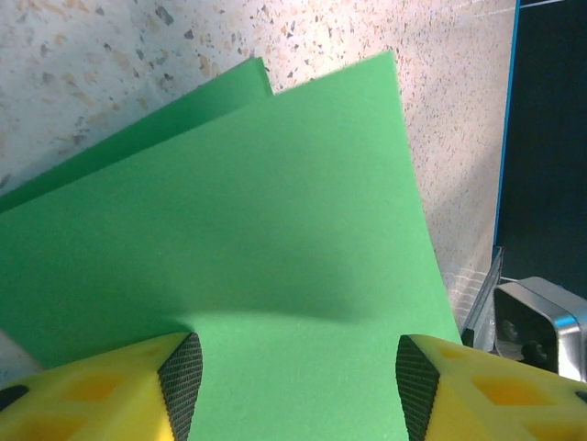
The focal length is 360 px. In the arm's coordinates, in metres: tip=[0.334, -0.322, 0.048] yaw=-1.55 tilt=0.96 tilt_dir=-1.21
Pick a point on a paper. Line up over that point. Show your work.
Paper: pixel (258, 211)
Where the gripper would land: (248, 330)
Gap right in the image ≈ 0.003 m
Gap up in the image ≈ 0.035 m
Image right, in the arm's axes = (cos(yaw), sin(yaw)) = (cos(-1.55), sin(-1.55)) = (0.021, -1.000)
Image up, in the arm's axes = (-sin(yaw), cos(yaw)) = (1.000, 0.021)
Move = gap right * image right + gap up * image up = 0.003 * (0.021, -1.000) + 0.035 * (1.000, 0.021) = (0.035, -0.002) m
Target = tip + move = (0.334, -0.322) + (0.035, -0.002) = (0.369, -0.324) m
Distance to move = sqrt(0.035^2 + (-0.002)^2) = 0.035 m
Lined up before the move (within 0.02 m)? 0.035 >= 0.02, so no
